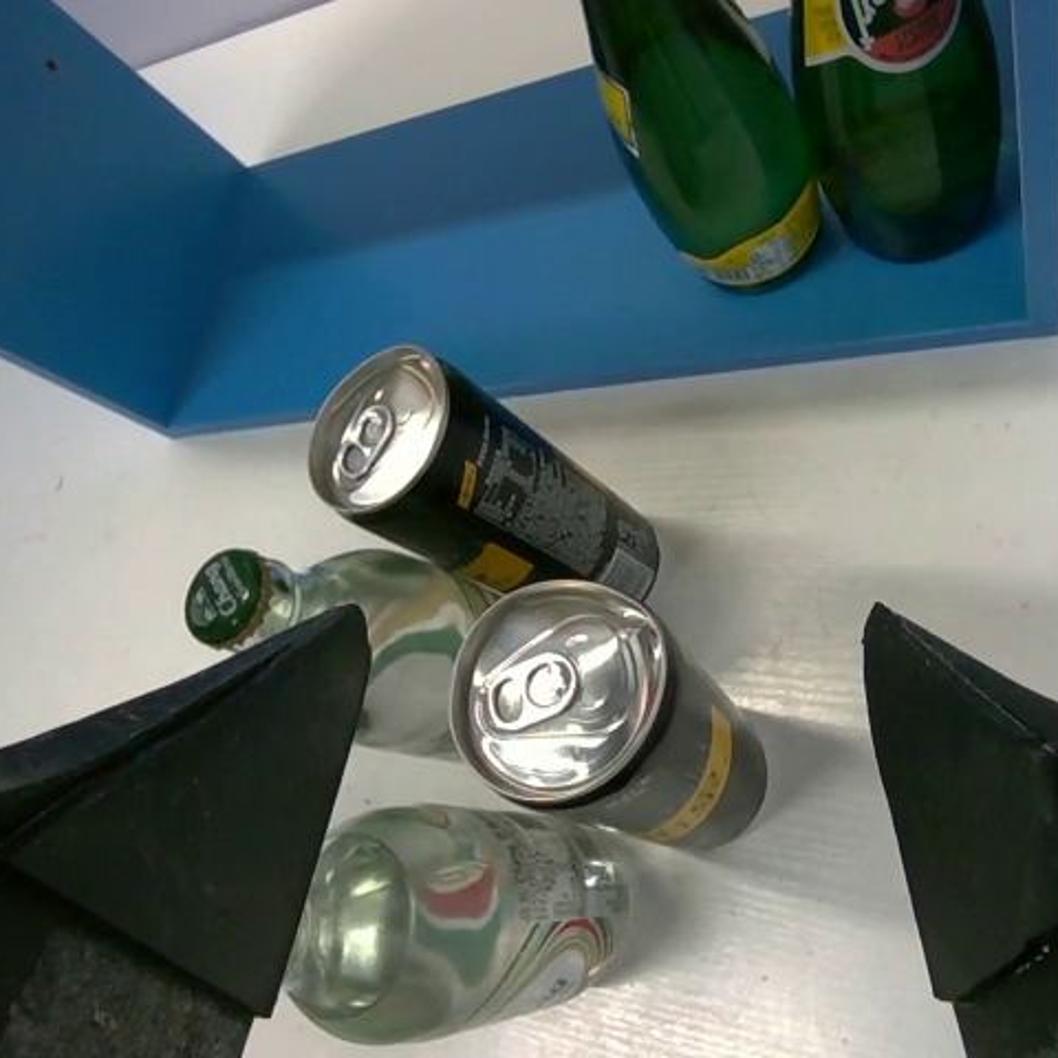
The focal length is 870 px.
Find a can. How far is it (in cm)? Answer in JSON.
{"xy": [419, 457], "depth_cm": 24.7}
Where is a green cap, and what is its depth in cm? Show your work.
Pixel: (230, 594)
Edges: (205, 643), (250, 552)
Apparent span = √((250 - 205)² + (643 - 552)²) = 102 px
Real span ≈ 2.6 cm
Depth = focal length × real span / apparent span = 870 × 2.6 / 102 = 22.2 cm
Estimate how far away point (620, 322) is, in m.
0.409
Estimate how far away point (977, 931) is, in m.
0.097
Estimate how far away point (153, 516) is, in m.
0.524
